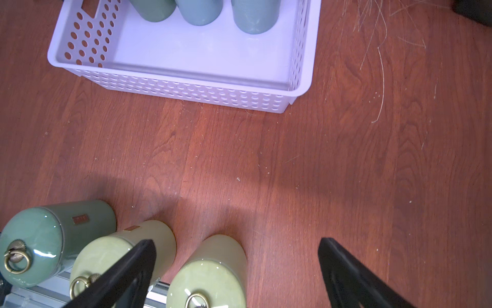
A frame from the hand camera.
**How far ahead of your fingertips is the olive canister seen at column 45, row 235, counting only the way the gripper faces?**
6.4cm.

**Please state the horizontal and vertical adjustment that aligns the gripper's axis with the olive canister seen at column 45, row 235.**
Left by 21.0cm, then down by 7.1cm.

